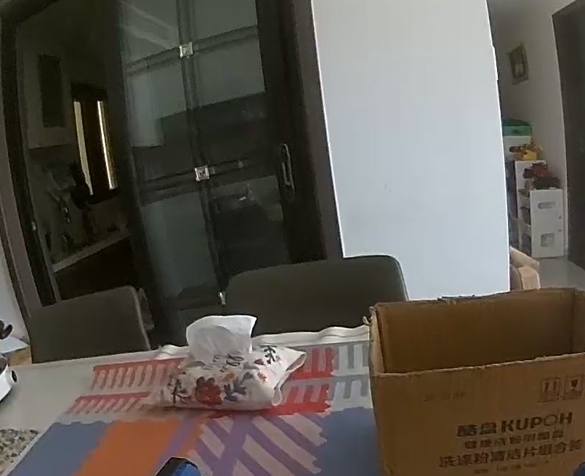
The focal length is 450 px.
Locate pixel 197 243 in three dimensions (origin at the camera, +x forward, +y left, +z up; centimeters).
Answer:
(178.1, 38.4, -1.2)

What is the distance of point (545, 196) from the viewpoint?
325.3 cm

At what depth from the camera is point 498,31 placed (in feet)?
13.194

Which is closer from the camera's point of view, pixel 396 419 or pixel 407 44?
pixel 396 419

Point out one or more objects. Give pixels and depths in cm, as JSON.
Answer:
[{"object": "tabletop", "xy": [36, 379], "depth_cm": 87.1}]

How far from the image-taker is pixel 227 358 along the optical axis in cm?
62.5

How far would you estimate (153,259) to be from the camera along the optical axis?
1820 mm

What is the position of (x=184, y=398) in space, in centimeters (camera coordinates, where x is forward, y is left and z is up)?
(60.2, 16.1, -22.0)

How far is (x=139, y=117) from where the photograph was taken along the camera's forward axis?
5.614 feet

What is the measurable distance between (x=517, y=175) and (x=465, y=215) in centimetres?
259.7

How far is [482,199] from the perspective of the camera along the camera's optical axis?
145.3 centimetres

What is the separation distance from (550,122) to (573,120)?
377 mm

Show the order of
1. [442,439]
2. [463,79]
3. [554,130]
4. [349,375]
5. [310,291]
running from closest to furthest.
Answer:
[442,439]
[349,375]
[310,291]
[463,79]
[554,130]

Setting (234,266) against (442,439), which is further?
(234,266)

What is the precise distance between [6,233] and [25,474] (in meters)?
1.638

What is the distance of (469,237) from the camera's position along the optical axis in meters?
1.485

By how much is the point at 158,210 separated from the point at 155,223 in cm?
5.6

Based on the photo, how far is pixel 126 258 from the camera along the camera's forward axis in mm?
2834
